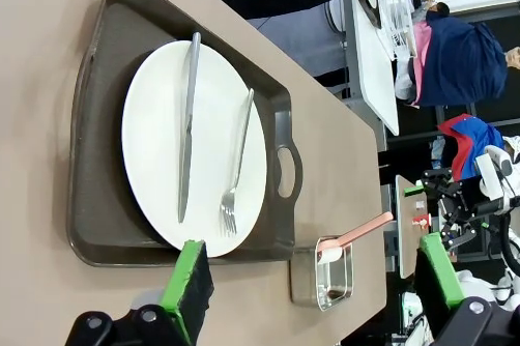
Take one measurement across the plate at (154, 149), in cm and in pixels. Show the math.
True size ~ 25.0 cm
Opposite edges: (170, 43), (217, 256)
Size in the image = sqrt((217 - 170)**2 + (256 - 43)**2) = 218 px
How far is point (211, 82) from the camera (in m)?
0.468
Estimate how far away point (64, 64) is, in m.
0.288
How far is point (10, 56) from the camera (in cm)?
23.6
